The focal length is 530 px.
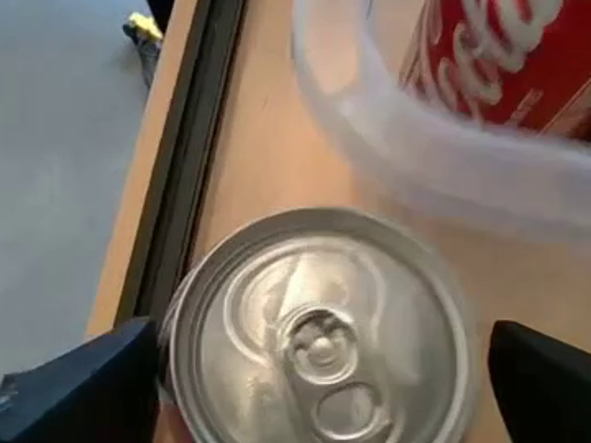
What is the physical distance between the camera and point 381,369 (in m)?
0.087

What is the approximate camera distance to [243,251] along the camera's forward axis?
9.0 centimetres

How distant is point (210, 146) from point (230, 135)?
1.0 centimetres

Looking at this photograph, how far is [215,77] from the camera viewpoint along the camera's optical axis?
23.2 centimetres

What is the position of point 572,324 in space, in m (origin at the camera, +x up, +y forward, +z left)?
(-0.040, 0.209, -0.106)

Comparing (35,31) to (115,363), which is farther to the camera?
(35,31)

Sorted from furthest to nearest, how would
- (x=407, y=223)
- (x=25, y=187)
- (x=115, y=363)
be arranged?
(x=25, y=187) → (x=407, y=223) → (x=115, y=363)

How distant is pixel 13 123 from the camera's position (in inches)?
44.77

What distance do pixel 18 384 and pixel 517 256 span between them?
19.4 centimetres

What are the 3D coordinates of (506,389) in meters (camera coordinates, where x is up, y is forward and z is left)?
(-0.031, 0.099, -0.039)

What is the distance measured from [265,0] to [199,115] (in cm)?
7.2

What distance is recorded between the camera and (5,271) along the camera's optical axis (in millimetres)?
1028

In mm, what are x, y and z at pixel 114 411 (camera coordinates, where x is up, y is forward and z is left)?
(-30, 81, 29)

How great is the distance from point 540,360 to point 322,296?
37 mm

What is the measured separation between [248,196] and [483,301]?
0.102 m

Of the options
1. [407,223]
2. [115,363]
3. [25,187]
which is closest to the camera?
[115,363]

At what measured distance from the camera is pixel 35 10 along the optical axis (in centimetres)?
123.2

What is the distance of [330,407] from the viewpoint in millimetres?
83

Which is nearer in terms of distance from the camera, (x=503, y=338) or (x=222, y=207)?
(x=503, y=338)

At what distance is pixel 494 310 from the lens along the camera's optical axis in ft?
0.687

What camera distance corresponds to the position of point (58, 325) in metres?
0.994

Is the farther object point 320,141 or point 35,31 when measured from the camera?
point 35,31

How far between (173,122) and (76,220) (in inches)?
37.18
